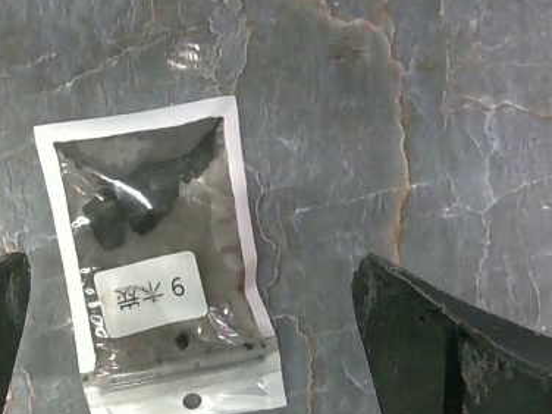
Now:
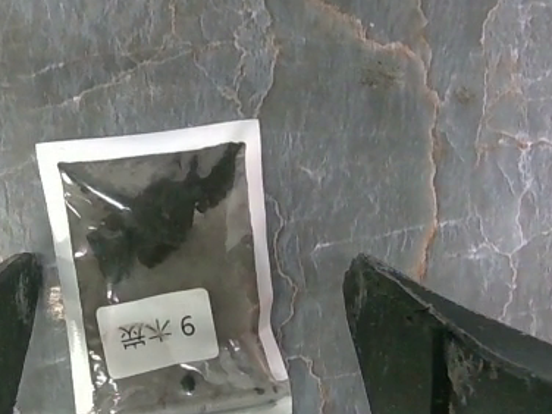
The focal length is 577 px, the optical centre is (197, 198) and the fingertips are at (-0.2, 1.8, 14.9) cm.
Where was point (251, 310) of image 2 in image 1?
[237, 272]
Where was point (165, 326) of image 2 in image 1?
[157, 288]
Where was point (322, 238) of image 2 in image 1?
[301, 203]
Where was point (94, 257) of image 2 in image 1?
[90, 227]
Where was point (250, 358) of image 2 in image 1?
[238, 317]
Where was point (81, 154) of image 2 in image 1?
[74, 134]
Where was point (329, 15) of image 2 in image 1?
out of view
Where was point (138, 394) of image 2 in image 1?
[136, 352]
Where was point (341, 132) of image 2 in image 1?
[313, 104]
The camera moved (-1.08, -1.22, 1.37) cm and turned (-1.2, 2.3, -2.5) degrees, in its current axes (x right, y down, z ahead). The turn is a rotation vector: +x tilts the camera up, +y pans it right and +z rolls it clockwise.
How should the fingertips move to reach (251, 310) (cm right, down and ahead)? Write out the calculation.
In image 1: (237, 272)
Lens distortion: small
Without the rotation = (237, 272) rotated by (1.2, -2.3, 2.5) degrees = (211, 261)
Disparity in y = 261 - 310 = -49 px
Pixels from centre = 261 - 198 = 63 px
Depth = (focal length * move down - pixels from centre * move ahead) / disparity = (577 * (-1.22) - 63 * 1.37) / (-49) = (-703.94 - 86.31) / (-49) = -790.25 / (-49) = 16.1 cm
Right of the camera = (x - centre x) * depth / focal length = (251 - 197) * 16.1 / 577 = 1.5 cm
Down from the camera = (y - centre y) * depth / focal length = (310 - 198) * 16.1 / 577 = 3.1 cm
Offset = (right, down, depth) - fingertips = (1.5, 3.1, 16.1) - (-0.2, 1.8, 14.9) = (1.7, 1.3, 1.2) cm
Between the fingers? maybe
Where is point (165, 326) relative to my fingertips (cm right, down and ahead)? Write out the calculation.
In image 1: (157, 288)
Lens distortion: small
Without the rotation = (157, 288) rotated by (1.2, -2.3, 2.5) degrees = (130, 274)
Disparity in y = 274 - 326 = -52 px
Pixels from centre = 274 - 198 = 76 px
Depth = (focal length * move down - pixels from centre * move ahead) / disparity = (577 * (-1.22) - 76 * 1.37) / (-52) = (-703.94 - 104.12) / (-52) = -808.06 / (-52) = 15.5 cm
Right of the camera = (x - centre x) * depth / focal length = (165 - 197) * 15.5 / 577 = -0.9 cm
Down from the camera = (y - centre y) * depth / focal length = (326 - 198) * 15.5 / 577 = 3.4 cm
Offset = (right, down, depth) - fingertips = (-0.9, 3.4, 15.5) - (-0.2, 1.8, 14.9) = (-0.7, 1.6, 0.6) cm
Between the fingers? maybe
